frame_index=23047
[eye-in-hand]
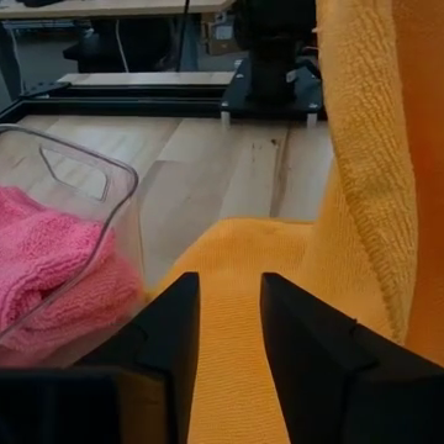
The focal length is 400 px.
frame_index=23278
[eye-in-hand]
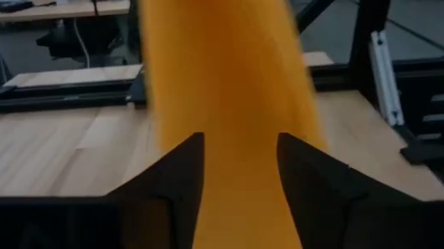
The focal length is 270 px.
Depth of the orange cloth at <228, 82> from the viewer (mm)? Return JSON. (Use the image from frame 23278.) {"value_mm": 140}
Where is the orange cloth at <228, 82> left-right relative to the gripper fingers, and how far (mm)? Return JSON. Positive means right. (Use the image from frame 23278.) {"right_mm": -7}
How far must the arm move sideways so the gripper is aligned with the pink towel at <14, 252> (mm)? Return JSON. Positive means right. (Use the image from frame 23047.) {"right_mm": -120}
